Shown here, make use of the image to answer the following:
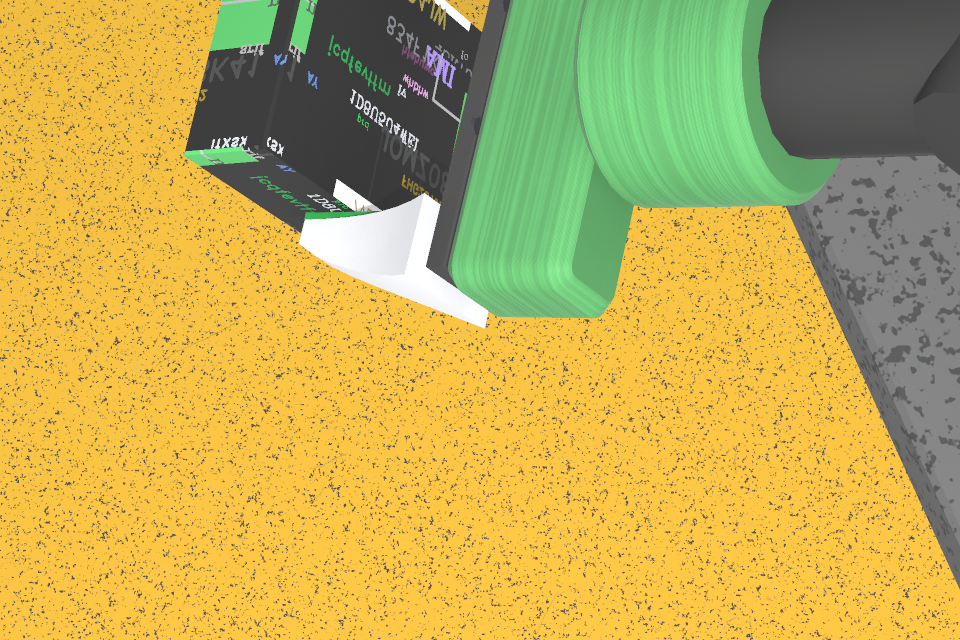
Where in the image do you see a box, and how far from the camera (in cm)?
(333, 102), 60.5 cm

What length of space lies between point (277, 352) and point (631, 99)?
87.3 cm

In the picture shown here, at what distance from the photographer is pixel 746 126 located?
53.3cm

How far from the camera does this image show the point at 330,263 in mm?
607

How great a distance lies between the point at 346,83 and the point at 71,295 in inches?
32.65

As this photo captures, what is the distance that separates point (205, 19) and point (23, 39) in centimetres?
11.2

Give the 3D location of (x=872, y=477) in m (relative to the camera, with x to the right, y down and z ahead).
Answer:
(0.228, 0.092, 1.377)

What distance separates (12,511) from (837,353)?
492 mm

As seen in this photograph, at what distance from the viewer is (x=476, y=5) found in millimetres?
1451

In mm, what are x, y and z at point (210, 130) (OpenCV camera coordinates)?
(-68, -48, 594)

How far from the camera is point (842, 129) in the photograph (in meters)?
0.532

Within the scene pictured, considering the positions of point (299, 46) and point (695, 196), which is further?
point (299, 46)

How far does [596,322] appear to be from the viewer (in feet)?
4.599

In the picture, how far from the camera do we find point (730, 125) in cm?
53.2

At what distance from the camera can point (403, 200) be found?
2.065 ft

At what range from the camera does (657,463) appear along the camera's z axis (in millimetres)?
1381

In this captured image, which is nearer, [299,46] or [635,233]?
[299,46]
